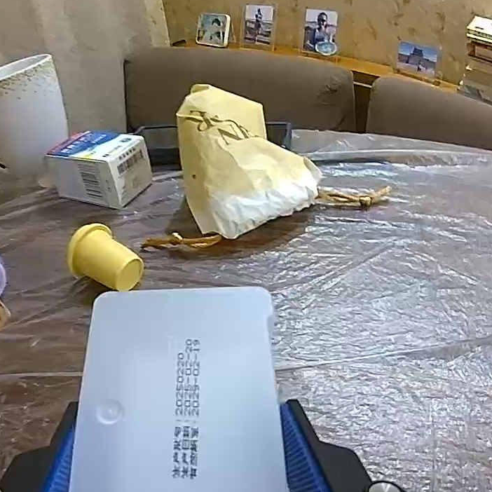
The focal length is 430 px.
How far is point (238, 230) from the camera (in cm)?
28.4
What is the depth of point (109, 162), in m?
0.32
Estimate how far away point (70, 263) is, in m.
0.27
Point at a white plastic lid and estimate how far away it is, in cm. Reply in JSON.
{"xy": [177, 469], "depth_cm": 10.0}
